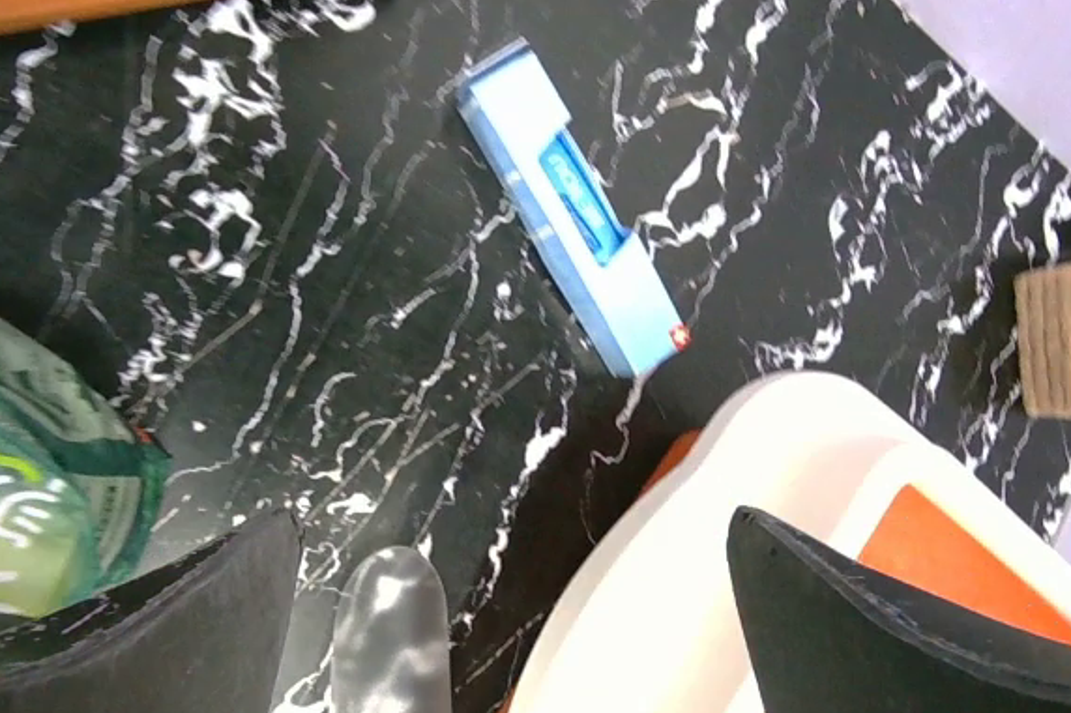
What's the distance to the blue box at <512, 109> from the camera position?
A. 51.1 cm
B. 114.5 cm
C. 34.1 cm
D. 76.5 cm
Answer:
C
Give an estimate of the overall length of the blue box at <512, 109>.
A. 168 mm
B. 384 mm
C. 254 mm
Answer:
A
